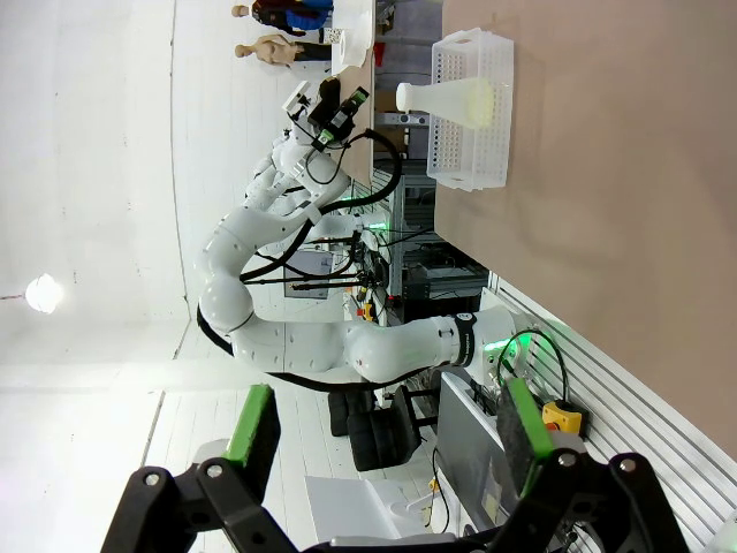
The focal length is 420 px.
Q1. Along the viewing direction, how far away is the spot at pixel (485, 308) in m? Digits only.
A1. 1.06

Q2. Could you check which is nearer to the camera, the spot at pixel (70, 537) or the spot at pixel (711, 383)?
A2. spot at pixel (711, 383)

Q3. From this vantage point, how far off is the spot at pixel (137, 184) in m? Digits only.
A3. 3.96

